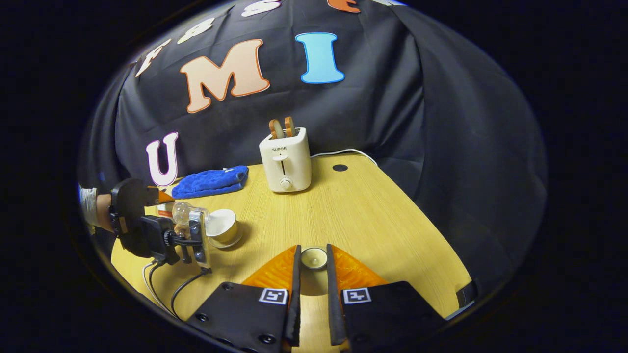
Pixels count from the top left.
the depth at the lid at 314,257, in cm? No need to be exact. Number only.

13

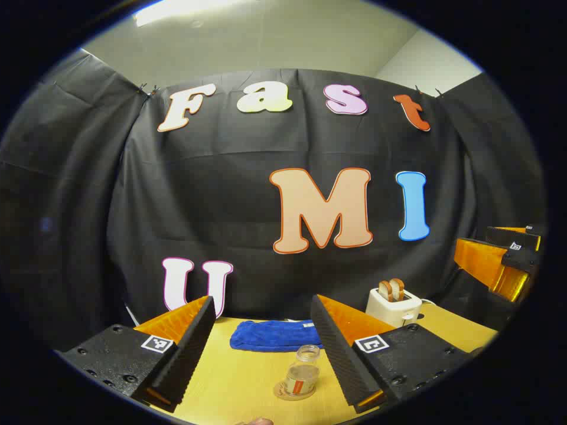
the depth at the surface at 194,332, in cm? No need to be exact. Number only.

8

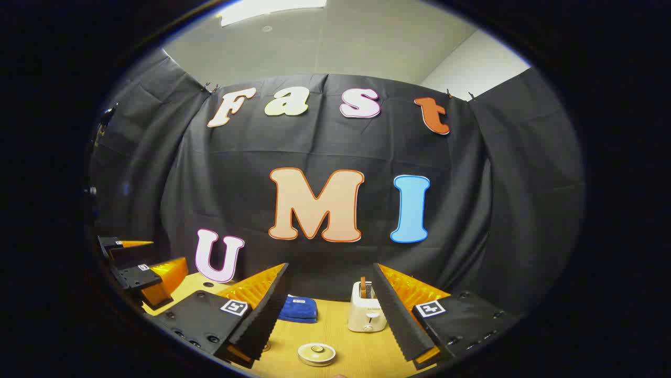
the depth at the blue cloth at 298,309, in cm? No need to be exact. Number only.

48

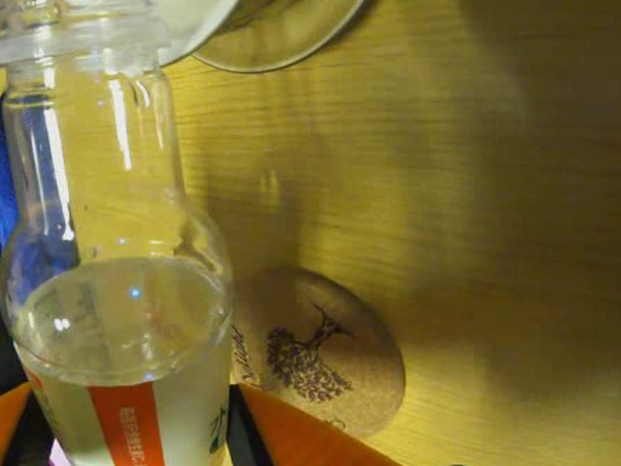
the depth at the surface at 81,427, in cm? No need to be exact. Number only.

9

